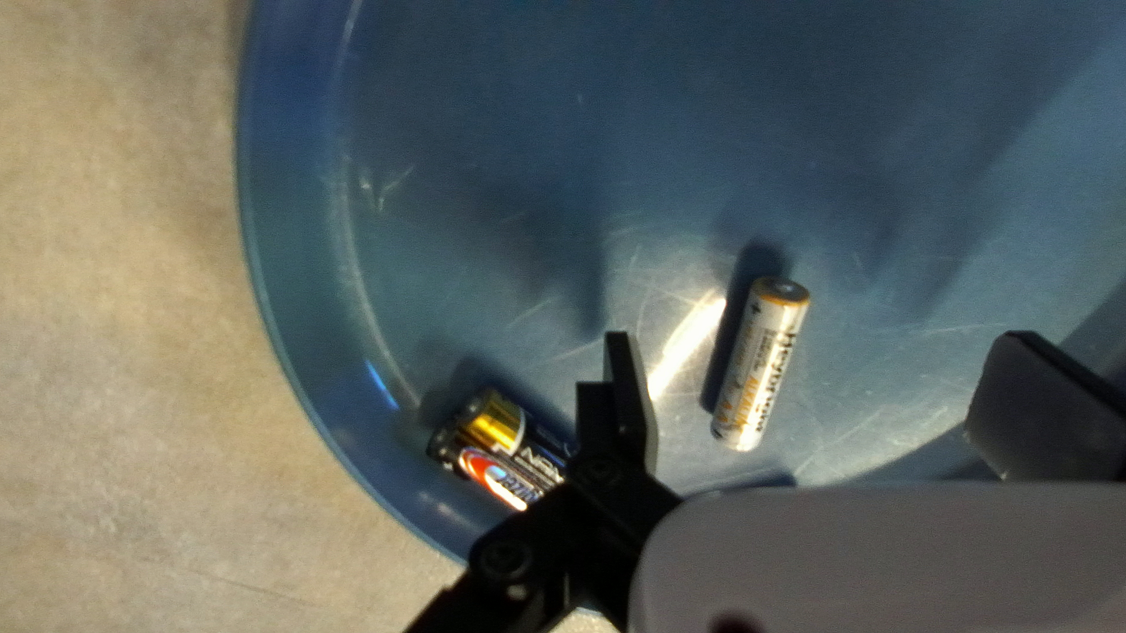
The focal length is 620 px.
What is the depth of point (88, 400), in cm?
17.2
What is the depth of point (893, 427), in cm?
19.0
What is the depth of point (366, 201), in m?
0.143
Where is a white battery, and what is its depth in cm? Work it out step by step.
Position in the image: (759, 366)
Endpoints: (732, 448), (784, 278)
Size in pixels = √((784 − 732)² + (448 − 278)²) = 178 px
True size ≈ 5.0 cm
Distance = focal length × true size / size in pixels = 620 × 5.0 / 178 = 17.4 cm
